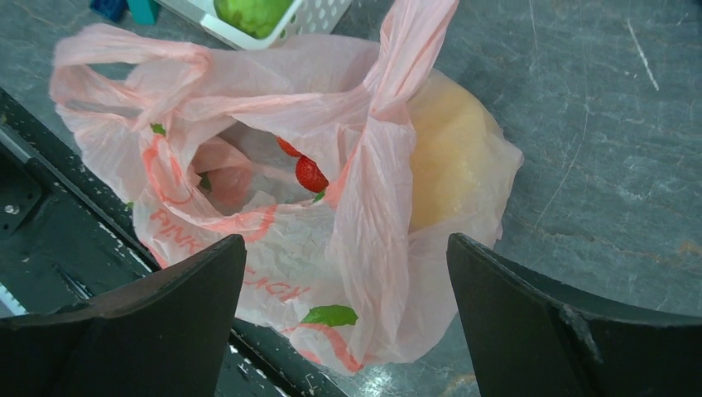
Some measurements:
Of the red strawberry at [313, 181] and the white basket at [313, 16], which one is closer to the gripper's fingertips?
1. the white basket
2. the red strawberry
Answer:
2
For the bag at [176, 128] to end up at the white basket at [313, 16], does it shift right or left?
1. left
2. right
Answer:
2
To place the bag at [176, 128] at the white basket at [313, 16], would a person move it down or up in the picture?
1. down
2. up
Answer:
2
